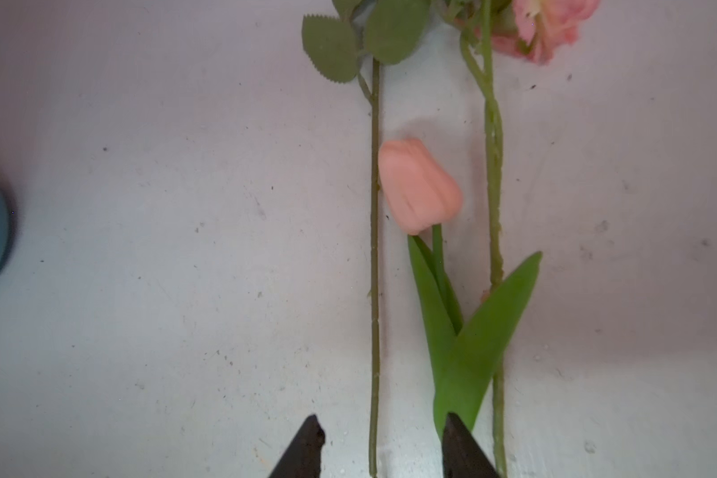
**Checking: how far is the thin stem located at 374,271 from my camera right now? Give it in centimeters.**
17 centimeters.

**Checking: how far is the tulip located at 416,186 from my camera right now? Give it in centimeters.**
14 centimeters.

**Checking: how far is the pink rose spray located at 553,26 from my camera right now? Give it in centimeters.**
14 centimeters.

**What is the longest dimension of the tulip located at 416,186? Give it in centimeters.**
4 centimeters.

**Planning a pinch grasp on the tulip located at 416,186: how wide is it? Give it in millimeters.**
31 millimeters.

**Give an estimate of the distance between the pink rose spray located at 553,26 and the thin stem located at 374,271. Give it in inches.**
6 inches.

